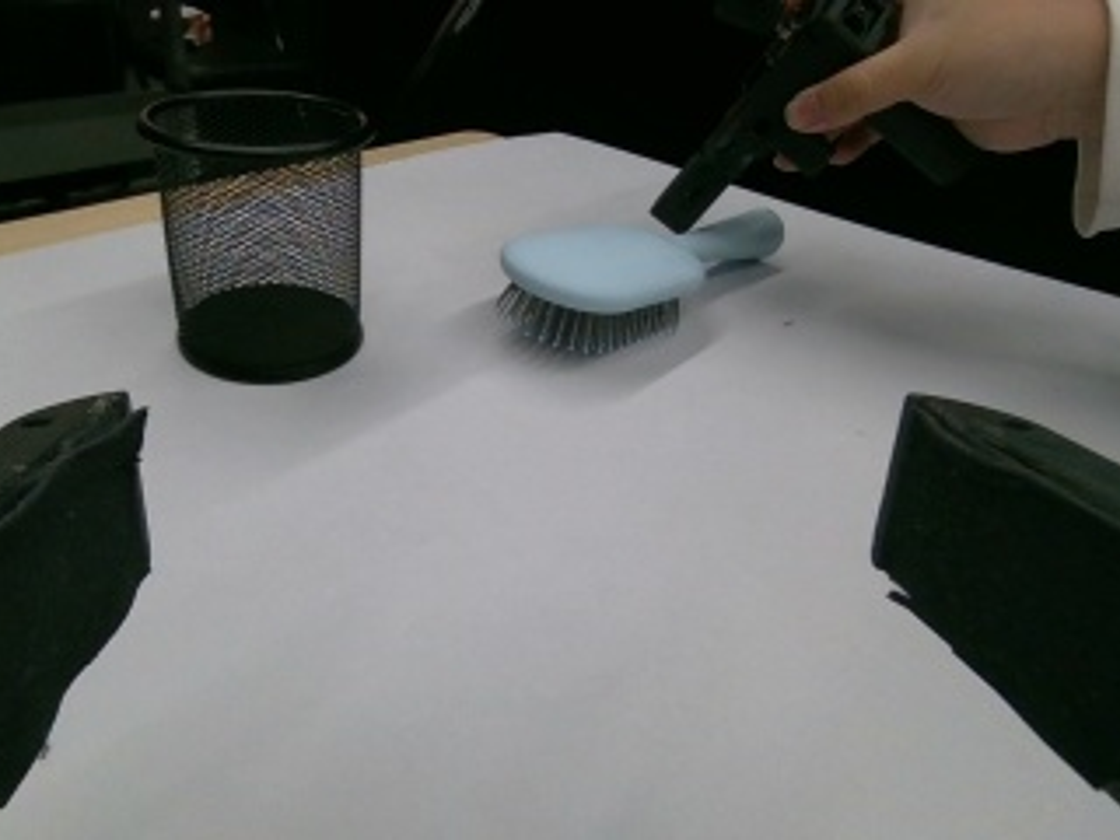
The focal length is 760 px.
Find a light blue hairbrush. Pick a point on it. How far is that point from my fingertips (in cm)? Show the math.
Where the fingertips would meet: pixel (529, 433), depth ≈ 11.2 cm
Light blue hairbrush: pixel (603, 278), depth ≈ 34.6 cm
Ahead = object depth - fingertip depth = 34.6 - 11.2 = 23.4 cm
Right of the fingertips ≈ 5.5 cm
Down from the fingertips ≈ -6.7 cm
Total distance = √(ahead² + right² + down²) = √(23.4² + 5.5² + (-6.7)²) = 25.0 cm
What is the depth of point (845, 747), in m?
0.20
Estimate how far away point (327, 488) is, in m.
0.27
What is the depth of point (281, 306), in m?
0.30
